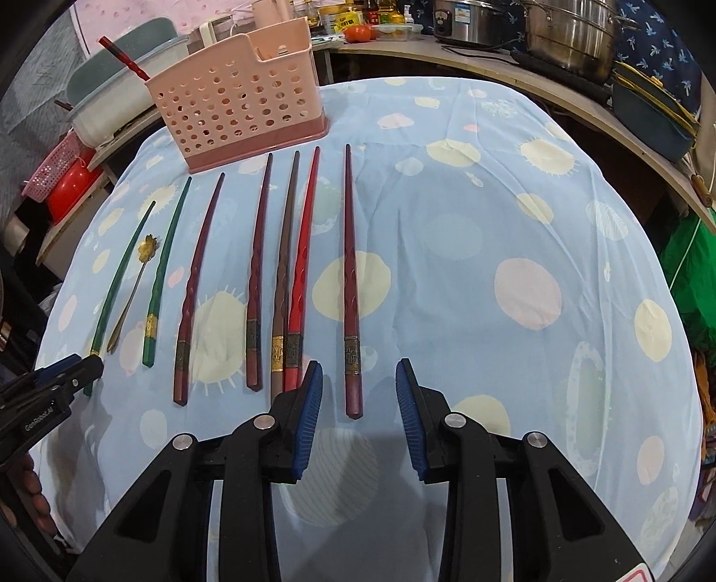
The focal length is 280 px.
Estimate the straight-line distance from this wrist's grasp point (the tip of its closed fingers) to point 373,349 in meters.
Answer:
0.016

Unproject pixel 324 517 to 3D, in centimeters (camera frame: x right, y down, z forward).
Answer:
(-1.6, 9.6, 9.5)

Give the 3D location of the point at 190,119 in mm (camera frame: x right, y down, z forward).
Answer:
(-187, -200, 214)

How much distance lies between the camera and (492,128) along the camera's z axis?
242mm

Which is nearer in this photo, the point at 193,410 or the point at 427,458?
the point at 427,458

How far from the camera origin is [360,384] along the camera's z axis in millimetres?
130

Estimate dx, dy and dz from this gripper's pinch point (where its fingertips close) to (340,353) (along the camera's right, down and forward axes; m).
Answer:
(-0.011, -0.010, 0.011)

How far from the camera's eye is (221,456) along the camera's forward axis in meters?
0.065

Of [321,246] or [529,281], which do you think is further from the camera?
[321,246]

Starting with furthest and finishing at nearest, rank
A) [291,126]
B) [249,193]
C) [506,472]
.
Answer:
[291,126], [249,193], [506,472]

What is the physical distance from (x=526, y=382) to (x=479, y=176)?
6.45 inches

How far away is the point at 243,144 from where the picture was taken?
0.254m

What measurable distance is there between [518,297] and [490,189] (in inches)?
3.83

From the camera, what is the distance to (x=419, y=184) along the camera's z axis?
0.650ft

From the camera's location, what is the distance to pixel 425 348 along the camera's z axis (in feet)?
0.443

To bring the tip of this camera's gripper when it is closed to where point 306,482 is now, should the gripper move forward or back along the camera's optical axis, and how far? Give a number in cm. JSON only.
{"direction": "back", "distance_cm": 2.4}

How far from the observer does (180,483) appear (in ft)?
0.154

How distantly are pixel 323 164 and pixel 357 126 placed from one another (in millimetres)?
85

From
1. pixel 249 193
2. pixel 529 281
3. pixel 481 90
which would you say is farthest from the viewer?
pixel 481 90

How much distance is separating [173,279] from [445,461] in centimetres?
21.7

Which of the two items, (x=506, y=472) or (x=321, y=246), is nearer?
(x=506, y=472)

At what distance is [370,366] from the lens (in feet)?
0.441

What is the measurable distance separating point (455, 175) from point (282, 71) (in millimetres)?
194

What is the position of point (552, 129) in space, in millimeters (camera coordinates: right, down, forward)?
(239, -213, 232)

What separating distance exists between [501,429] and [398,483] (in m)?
0.054

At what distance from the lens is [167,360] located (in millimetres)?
146

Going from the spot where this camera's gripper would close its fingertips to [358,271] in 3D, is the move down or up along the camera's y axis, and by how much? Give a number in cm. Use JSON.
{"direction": "up", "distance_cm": 5.4}
